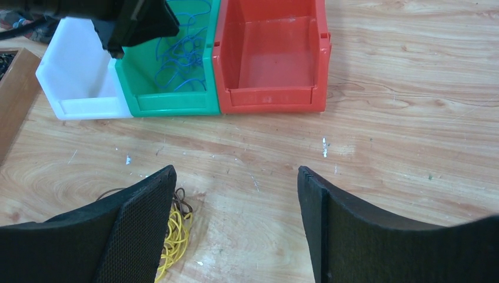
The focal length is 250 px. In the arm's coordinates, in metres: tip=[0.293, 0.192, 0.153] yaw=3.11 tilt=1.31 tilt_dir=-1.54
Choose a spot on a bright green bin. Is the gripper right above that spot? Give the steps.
Bright green bin: at (151, 100)
Going straight down, the gripper lands at: (268, 212)
Offset right in the picture ~ -0.136 m
Offset up in the picture ~ 0.130 m
Picture right, in the arm's axes = (cos(yaw), sin(yaw)) = (cos(3.11), sin(3.11)) = (-1.000, 0.032)
Picture up, in the arm's axes = (-sin(yaw), cos(yaw)) = (-0.032, -1.000)
Move = offset right * picture right + offset up * picture up = -0.136 * (-1.000, 0.032) + 0.130 * (-0.032, -1.000) = (0.132, -0.134) m
Goal = tip + move = (0.293, 0.192) + (0.132, -0.134) = (0.425, 0.058) m
Length of the move = sqrt(0.132**2 + (-0.134)**2) = 0.188 m
Lined up (within 0.02 m)? 0.188 >= 0.02, so no
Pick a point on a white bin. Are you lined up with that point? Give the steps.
White bin: at (73, 69)
Going straight down, the gripper lands at: (268, 212)
Offset right in the picture ~ -0.275 m
Offset up in the picture ~ 0.202 m
Picture right, in the arm's axes = (cos(yaw), sin(yaw)) = (cos(3.11), sin(3.11)) = (-1.000, 0.032)
Picture up, in the arm's axes = (-sin(yaw), cos(yaw)) = (-0.032, -1.000)
Move = offset right * picture right + offset up * picture up = -0.275 * (-1.000, 0.032) + 0.202 * (-0.032, -1.000) = (0.269, -0.211) m
Goal = tip + move = (0.293, 0.192) + (0.269, -0.211) = (0.562, -0.019) m
Length of the move = sqrt(0.269**2 + (-0.211)**2) = 0.342 m
Lined up (within 0.02 m)? 0.342 >= 0.02, so no
